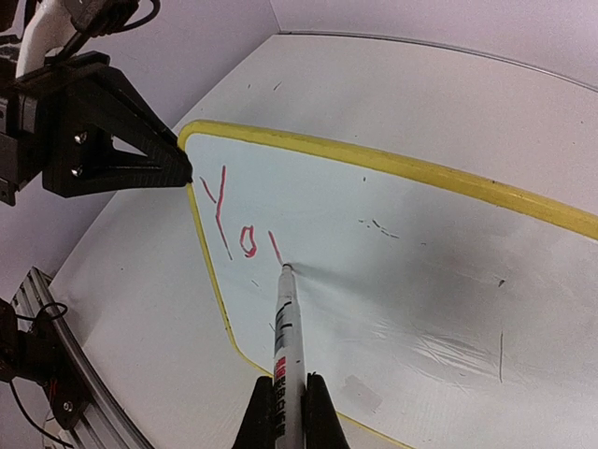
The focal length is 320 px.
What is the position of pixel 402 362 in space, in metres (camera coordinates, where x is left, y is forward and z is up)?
(-0.056, 0.148, -0.070)

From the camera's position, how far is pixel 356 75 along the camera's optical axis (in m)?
0.48

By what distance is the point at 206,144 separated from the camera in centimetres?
15.0

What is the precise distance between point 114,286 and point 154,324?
10.4cm

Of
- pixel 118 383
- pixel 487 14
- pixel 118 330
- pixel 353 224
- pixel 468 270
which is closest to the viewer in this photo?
pixel 468 270

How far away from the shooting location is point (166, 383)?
301mm

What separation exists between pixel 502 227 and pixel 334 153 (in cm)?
6.2

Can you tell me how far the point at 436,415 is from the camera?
15.3 cm

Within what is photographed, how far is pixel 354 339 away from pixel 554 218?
116mm

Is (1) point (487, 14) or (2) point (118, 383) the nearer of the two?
(2) point (118, 383)

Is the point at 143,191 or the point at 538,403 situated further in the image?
the point at 143,191

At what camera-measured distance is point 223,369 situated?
293 millimetres

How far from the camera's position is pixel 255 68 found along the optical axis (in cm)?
58.9

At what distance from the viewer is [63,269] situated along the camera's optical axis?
0.46m

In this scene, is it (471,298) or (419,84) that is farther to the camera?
(419,84)

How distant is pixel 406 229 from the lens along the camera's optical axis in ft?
0.36

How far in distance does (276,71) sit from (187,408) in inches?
21.86

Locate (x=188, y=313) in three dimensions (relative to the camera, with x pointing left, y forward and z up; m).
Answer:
(0.117, 0.340, -0.100)

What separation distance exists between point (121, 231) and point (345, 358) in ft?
1.35

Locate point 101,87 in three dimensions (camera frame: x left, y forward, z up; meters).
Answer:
(0.107, 0.147, 0.077)

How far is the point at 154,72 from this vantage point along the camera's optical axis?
50.6 cm

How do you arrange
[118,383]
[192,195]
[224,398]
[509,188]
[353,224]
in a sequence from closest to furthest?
[509,188]
[353,224]
[192,195]
[224,398]
[118,383]

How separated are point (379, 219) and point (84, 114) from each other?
146 mm
